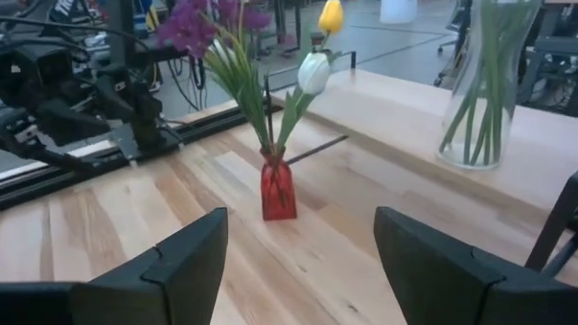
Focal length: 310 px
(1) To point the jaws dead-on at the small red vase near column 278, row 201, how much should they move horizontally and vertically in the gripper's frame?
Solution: Left 2 mm, down 155 mm.
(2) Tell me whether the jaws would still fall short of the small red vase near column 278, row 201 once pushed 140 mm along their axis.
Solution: Yes.
